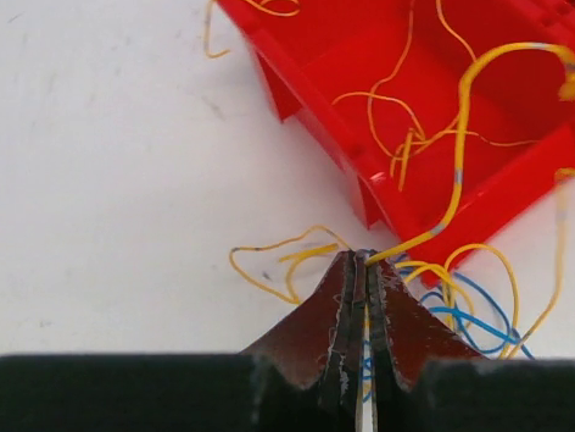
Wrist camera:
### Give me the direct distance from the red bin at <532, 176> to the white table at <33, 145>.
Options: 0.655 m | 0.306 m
0.306 m

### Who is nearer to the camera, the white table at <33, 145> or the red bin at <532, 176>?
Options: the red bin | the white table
the red bin

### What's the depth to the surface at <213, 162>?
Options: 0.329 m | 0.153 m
0.329 m

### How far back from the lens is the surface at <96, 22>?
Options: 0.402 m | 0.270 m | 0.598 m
0.402 m

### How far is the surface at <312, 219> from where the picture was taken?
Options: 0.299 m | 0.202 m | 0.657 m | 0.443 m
0.299 m

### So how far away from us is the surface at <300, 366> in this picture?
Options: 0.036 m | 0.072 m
0.072 m

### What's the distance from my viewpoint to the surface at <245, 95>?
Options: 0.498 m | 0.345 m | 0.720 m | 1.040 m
0.345 m

